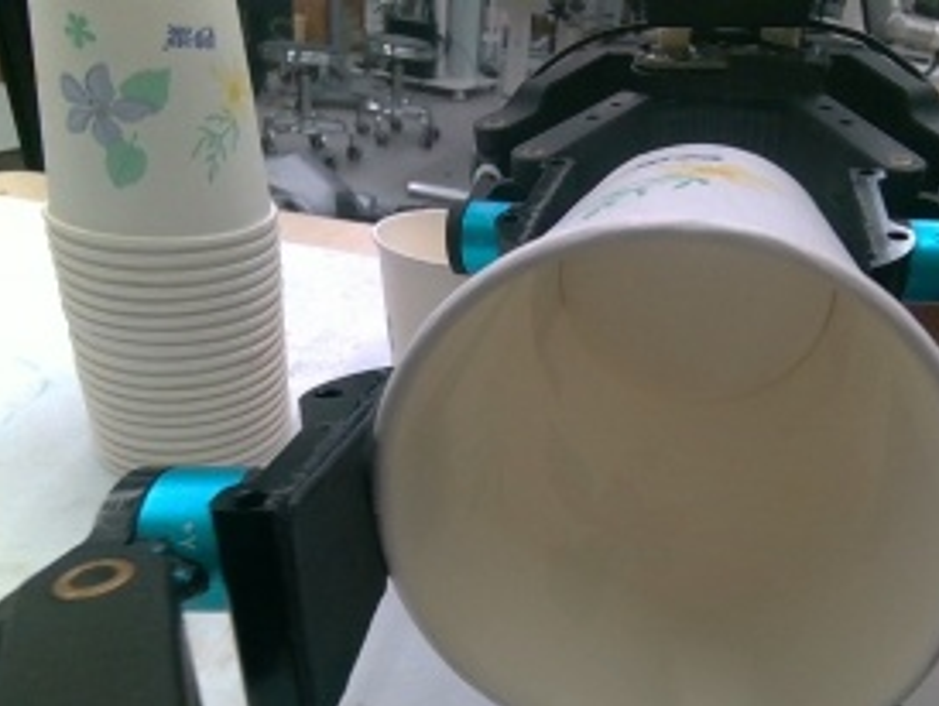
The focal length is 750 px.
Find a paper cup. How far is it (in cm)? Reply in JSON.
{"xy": [683, 488], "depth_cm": 12.9}
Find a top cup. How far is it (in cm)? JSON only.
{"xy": [149, 107], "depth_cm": 21.7}
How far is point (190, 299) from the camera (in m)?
0.245
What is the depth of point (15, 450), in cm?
28.1
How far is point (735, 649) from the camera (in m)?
0.100
